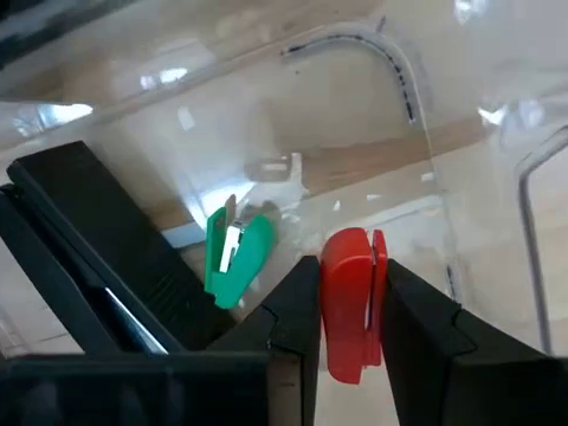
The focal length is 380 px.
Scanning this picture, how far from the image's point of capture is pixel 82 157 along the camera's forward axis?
161 mm

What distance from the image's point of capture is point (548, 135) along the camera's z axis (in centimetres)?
13.4

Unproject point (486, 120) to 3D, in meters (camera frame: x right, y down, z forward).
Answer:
(0.075, -0.034, 0.136)

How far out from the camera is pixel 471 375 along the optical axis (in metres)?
0.054

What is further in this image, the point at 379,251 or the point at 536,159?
the point at 536,159

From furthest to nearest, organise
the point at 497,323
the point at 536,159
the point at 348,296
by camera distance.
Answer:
the point at 497,323
the point at 536,159
the point at 348,296

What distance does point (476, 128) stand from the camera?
138mm

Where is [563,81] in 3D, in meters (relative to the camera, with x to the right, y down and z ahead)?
(0.098, -0.046, 0.127)

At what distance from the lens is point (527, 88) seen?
0.130 meters

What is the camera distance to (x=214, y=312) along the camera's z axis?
176 mm

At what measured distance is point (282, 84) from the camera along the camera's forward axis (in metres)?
0.146

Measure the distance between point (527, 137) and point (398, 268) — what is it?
0.085m

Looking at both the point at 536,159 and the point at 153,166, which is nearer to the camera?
the point at 536,159

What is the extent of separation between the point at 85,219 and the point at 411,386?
127 mm

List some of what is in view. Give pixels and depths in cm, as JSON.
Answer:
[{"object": "black stapler", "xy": [97, 253], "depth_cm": 14.7}, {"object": "green staple remover", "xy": [236, 252], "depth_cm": 15.3}, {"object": "red staple remover", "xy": [348, 302], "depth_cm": 9.5}]

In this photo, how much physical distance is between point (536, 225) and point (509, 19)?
3.07 inches

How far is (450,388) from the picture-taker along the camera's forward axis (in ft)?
0.200

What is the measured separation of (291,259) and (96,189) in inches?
3.34
